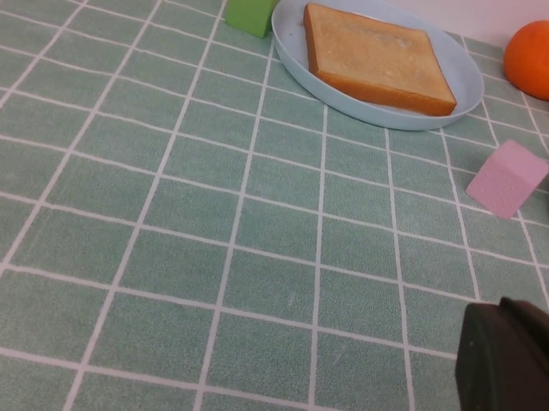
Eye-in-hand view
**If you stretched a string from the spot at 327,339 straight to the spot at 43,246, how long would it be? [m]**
0.135

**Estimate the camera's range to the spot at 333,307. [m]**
0.252

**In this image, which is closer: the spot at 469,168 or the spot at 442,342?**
spot at 442,342

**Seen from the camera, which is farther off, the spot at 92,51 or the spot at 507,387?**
spot at 92,51

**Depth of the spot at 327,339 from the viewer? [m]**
0.239

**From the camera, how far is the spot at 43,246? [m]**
0.237

